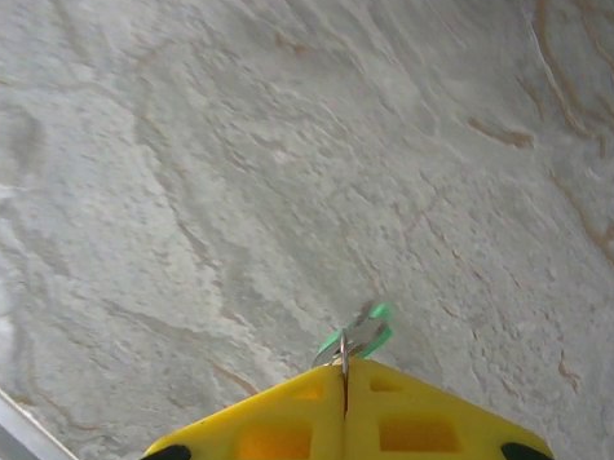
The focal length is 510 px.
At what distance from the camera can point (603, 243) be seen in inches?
6.79

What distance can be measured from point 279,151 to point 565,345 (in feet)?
0.407

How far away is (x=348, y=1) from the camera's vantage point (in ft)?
0.567

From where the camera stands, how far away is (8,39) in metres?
0.186

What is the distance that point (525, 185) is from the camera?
17.3 centimetres

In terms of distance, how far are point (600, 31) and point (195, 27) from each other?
143mm

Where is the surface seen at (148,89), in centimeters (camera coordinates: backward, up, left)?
(-18.3, 5.1, 5.7)

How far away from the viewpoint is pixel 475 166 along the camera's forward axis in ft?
0.572

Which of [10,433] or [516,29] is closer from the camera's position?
[516,29]

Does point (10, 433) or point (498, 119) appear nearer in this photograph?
point (498, 119)

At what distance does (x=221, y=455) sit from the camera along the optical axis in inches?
2.58

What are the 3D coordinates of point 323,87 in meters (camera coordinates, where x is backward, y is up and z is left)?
(-0.177, 0.051, -0.006)

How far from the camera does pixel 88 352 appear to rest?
0.196 meters

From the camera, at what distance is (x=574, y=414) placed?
180mm

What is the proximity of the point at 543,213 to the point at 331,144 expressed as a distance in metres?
0.079
